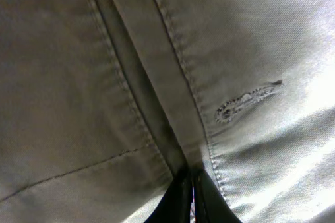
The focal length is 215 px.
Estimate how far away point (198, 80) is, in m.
0.076
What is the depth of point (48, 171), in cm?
8.3
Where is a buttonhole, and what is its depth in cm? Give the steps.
Pixel: (247, 100)
Edges: (215, 119), (279, 80)
Apparent span = sqrt((279 - 215)^2 + (119 - 80)^2) = 75 px
Real span ≈ 2.8 cm
Distance from the camera = focal length * real span / apparent span = 215 * 2.8 / 75 = 8.0 cm
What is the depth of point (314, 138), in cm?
9.2
